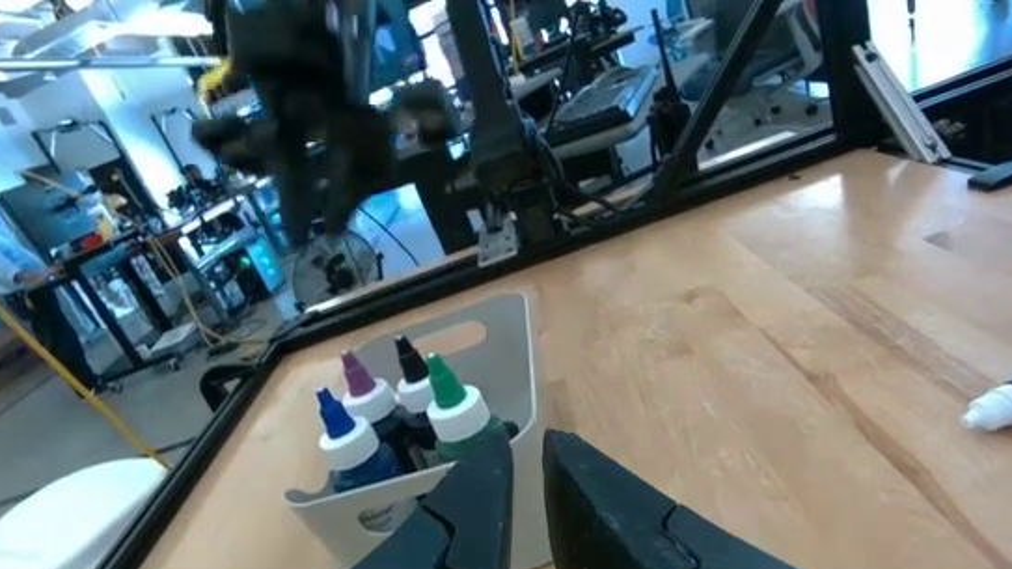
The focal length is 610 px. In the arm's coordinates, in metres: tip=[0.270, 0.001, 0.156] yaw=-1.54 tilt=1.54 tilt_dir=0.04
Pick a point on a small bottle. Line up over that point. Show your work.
Small bottle: at (466, 426)
Spot straight below the gripper: below the image
Gap right in the image ≈ -0.038 m
Gap up in the image ≈ 0.145 m
Image right, in the arm's axes = (cos(yaw), sin(yaw)) = (cos(-1.54), sin(-1.54)) = (0.031, -1.000)
Image up, in the arm's axes = (-sin(yaw), cos(yaw)) = (1.000, 0.031)
Move = gap right * image right + gap up * image up = -0.038 * (0.031, -1.000) + 0.145 * (1.000, 0.031) = (0.144, 0.042) m
Target = tip + move = (0.270, 0.001) + (0.144, 0.042) = (0.414, 0.043) m
Distance to move = sqrt(0.144^2 + 0.042^2) = 0.150 m
Already lined up (within 0.02 m)? 0.150 >= 0.02, so no
